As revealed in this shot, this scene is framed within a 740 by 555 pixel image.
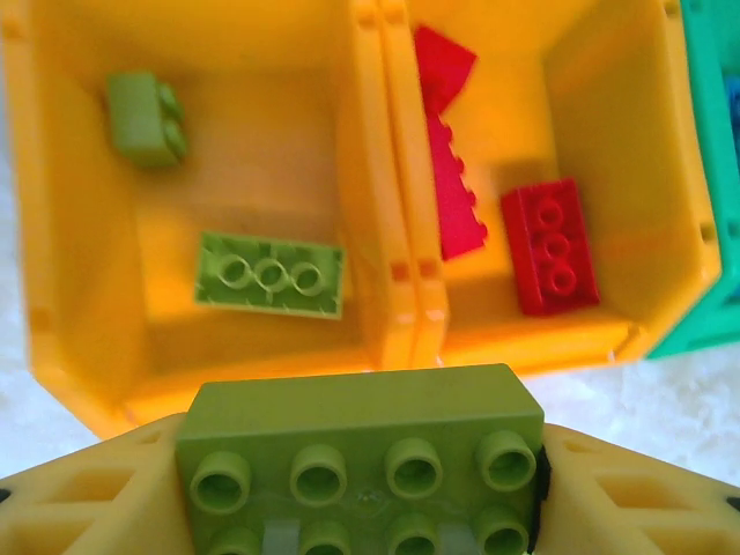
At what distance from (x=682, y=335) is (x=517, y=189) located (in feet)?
0.330

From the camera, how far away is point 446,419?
0.076m

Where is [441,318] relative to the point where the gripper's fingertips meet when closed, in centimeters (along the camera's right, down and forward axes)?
(2.6, -2.2, 6.2)

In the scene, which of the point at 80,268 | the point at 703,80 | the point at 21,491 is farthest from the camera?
the point at 703,80

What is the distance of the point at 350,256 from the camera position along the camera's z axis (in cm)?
21.9

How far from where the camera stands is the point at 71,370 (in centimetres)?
14.0

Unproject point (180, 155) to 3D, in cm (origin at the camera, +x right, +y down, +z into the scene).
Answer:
(-8.5, -5.9, 21.2)

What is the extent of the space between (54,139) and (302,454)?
0.137m

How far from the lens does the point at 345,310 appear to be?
22.6 cm

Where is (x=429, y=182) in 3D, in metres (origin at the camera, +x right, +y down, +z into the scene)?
(0.023, -0.034, 0.156)

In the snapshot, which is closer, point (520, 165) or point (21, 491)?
point (21, 491)

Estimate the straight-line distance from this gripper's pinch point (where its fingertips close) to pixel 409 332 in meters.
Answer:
0.069

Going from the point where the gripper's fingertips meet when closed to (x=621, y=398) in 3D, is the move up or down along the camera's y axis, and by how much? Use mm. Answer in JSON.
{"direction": "down", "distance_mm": 31}

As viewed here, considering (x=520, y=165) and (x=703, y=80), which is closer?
(x=703, y=80)

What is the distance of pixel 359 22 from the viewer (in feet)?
0.511

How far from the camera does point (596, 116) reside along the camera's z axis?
21.4 centimetres

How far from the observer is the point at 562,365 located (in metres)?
0.210

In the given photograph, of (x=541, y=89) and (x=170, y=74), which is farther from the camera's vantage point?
(x=541, y=89)

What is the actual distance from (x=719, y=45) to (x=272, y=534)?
241 millimetres

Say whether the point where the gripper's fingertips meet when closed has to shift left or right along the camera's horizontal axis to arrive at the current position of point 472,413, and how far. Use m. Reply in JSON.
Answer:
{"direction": "right", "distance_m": 0.018}

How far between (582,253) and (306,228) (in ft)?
0.448

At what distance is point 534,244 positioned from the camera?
0.227 m

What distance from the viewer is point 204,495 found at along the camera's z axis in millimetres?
75

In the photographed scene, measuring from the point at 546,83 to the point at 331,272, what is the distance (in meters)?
0.160

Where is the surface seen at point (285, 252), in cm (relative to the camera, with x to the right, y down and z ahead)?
(-3.4, -1.3, 20.3)

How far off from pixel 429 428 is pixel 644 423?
237 mm

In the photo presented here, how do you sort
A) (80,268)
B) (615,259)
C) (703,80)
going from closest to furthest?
(80,268) < (703,80) < (615,259)
